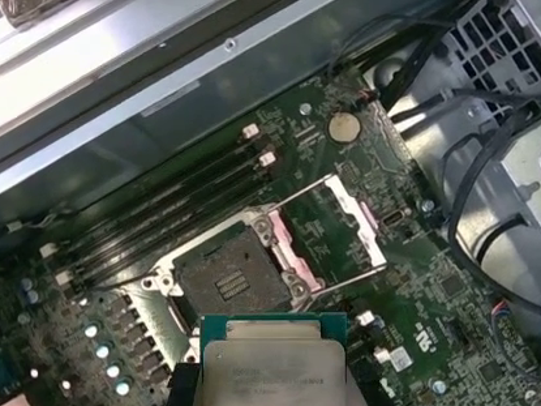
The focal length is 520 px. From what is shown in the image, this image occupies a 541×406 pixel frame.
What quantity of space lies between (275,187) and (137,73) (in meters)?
0.163

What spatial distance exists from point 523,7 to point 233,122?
17.5 cm

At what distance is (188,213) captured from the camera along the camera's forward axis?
13.15 inches

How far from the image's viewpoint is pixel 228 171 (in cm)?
33.5

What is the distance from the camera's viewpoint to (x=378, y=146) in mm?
341

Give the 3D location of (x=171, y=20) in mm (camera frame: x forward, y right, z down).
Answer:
(364, -71, -131)

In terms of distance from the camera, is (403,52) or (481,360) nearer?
(481,360)

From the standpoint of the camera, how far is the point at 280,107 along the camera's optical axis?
0.341m

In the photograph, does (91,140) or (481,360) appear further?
(481,360)

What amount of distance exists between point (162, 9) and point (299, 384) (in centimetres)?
29.7

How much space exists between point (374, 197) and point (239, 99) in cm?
11.0

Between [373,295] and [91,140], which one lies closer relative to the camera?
[91,140]

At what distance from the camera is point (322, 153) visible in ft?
1.115

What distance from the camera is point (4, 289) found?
1.081 ft

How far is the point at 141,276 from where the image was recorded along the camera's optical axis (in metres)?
0.331

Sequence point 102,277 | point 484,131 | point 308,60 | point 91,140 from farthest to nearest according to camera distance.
point 484,131 → point 102,277 → point 308,60 → point 91,140

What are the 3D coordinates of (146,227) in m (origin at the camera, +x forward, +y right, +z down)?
(0.332, -0.080, 0.016)

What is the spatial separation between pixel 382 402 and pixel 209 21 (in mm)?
140

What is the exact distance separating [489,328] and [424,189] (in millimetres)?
97

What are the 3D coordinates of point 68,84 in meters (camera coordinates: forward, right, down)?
(0.360, -0.145, -0.085)

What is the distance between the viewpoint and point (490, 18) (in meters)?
0.295

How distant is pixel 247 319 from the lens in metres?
0.163

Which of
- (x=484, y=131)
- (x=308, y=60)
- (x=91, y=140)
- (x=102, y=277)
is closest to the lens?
(x=91, y=140)
